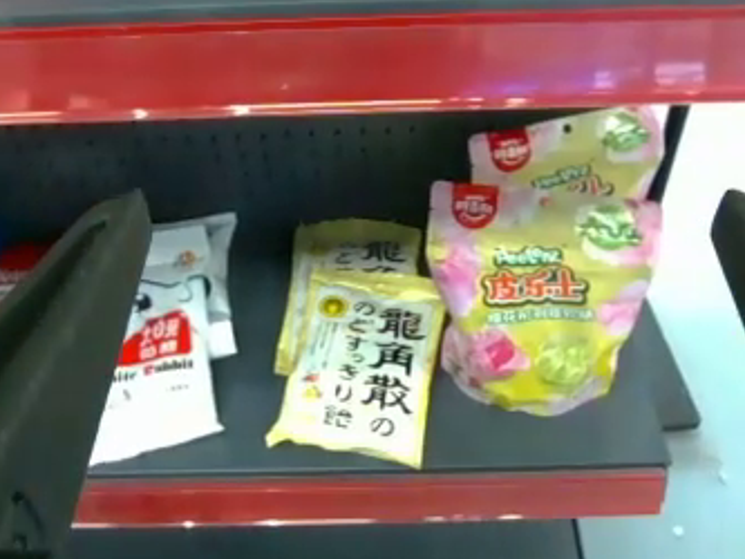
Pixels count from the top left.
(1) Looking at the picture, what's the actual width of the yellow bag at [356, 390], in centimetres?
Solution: 12.1 centimetres.
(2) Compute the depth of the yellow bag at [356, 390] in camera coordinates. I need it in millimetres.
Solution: 647 millimetres.
